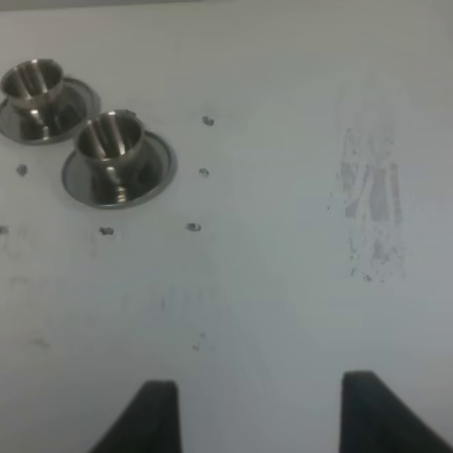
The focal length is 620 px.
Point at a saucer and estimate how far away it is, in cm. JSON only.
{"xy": [53, 125], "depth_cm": 57.4}
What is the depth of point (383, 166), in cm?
51.0
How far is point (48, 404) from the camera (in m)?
0.402
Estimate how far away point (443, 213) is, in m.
0.471
